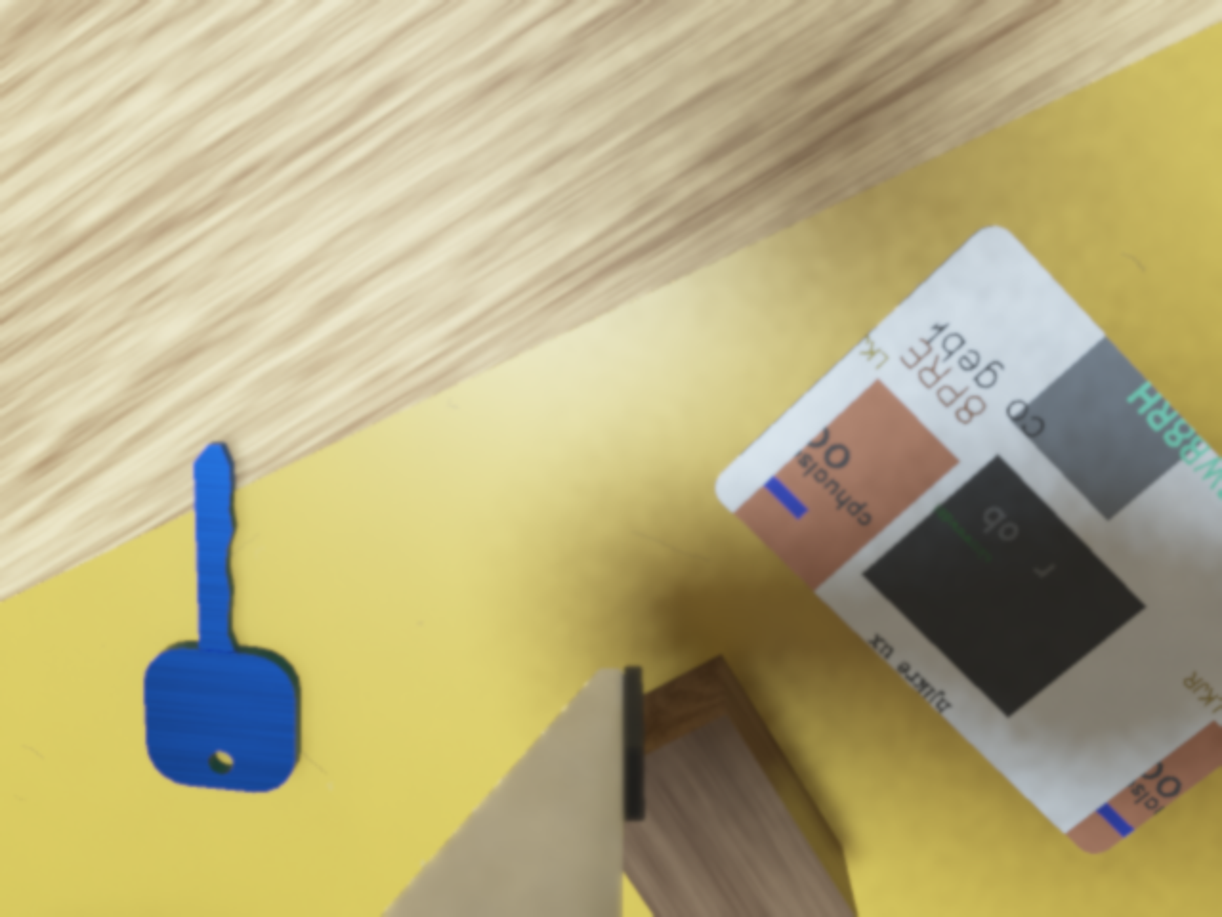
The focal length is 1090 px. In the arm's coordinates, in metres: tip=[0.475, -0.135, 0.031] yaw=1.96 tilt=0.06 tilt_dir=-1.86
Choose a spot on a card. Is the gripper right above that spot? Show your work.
Card: pixel (1012, 535)
Where the gripper would land: (931, 581)
Offset right in the image ~ 0.011 m
Offset up in the image ~ 0.008 m
Image right, in the arm's axes = (cos(yaw), sin(yaw)) = (cos(1.96), sin(1.96)) = (-0.379, 0.925)
Image up, in the arm's axes = (-sin(yaw), cos(yaw)) = (-0.925, -0.379)
Move = offset right * image right + offset up * image up = 0.011 * (-0.379, 0.925) + 0.008 * (-0.925, -0.379) = (-0.012, 0.007) m
Goal = tip + move = (0.475, -0.135) + (-0.012, 0.007) = (0.463, -0.128) m
Distance to move = sqrt((-0.012)**2 + 0.007**2) = 0.014 m
Lined up (within 0.02 m)? 0.014 < 0.02, so yes
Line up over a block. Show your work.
Block: pixel (726, 812)
Where the gripper would land: (931, 581)
Offset right in the image ~ -0.031 m
Offset up in the image ~ -0.027 m
Image right, in the arm's axes = (cos(yaw), sin(yaw)) = (cos(1.96), sin(1.96)) = (-0.379, 0.925)
Image up, in the arm's axes = (-sin(yaw), cos(yaw)) = (-0.925, -0.379)
Move = offset right * image right + offset up * image up = -0.031 * (-0.379, 0.925) + (-0.027) * (-0.925, -0.379) = (0.037, -0.018) m
Goal = tip + move = (0.475, -0.135) + (0.037, -0.018) = (0.512, -0.153) m
Distance to move = sqrt(0.037**2 + (-0.018)**2) = 0.041 m
Lined up to begin with (within 0.02 m)? 0.041 >= 0.02, so no
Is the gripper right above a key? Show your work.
Key: pixel (218, 671)
Where the gripper would land: (931, 581)
Offset right in the image ~ -0.108 m
Offset up in the image ~ -0.014 m
Image right, in the arm's axes = (cos(yaw), sin(yaw)) = (cos(1.96), sin(1.96)) = (-0.379, 0.925)
Image up, in the arm's axes = (-sin(yaw), cos(yaw)) = (-0.925, -0.379)
Move = offset right * image right + offset up * image up = -0.108 * (-0.379, 0.925) + (-0.014) * (-0.925, -0.379) = (0.054, -0.095) m
Goal = tip + move = (0.475, -0.135) + (0.054, -0.095) = (0.529, -0.230) m
Distance to move = sqrt(0.054**2 + (-0.095)**2) = 0.109 m
Lined up (within 0.02 m)? 0.109 >= 0.02, so no
